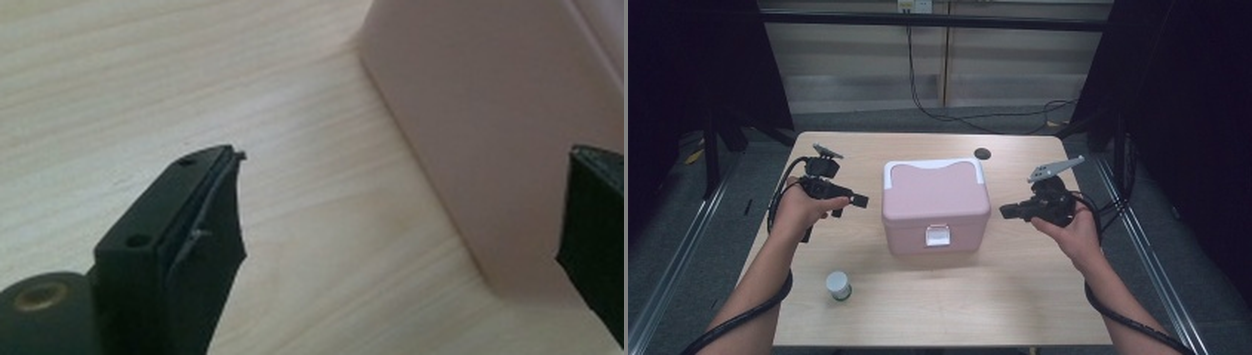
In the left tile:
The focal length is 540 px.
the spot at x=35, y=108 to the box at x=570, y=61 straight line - 19.0 cm
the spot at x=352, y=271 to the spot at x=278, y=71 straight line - 9.1 cm
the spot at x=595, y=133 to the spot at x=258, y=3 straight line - 16.0 cm
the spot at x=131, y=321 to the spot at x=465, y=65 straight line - 13.5 cm
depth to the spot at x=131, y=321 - 7.2 cm
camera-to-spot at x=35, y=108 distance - 21.5 cm
